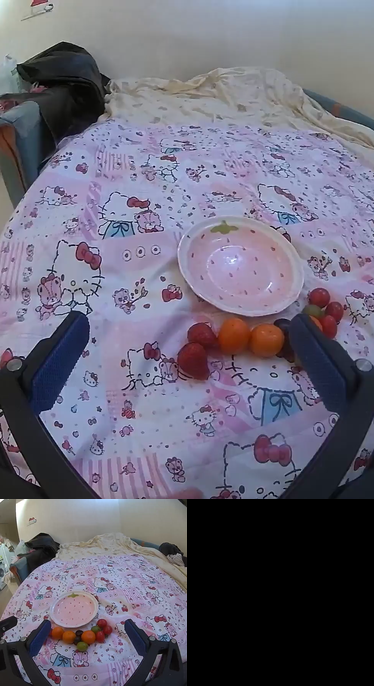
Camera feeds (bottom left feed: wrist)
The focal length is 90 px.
(1) Tell me the distance between the camera and the cloth-covered table seen at column 134, row 588. Use cm.
Solution: 41.4 cm
(2) Camera-wise, pixel column 135, row 529 or the pink strawberry-pattern plate seen at column 94, row 609, which is closer?
Solution: The pink strawberry-pattern plate seen at column 94, row 609
(3) Distance of the cloth-covered table seen at column 134, row 588 relative to the pink strawberry-pattern plate seen at column 94, row 609? Use cm.
Solution: 23.1 cm
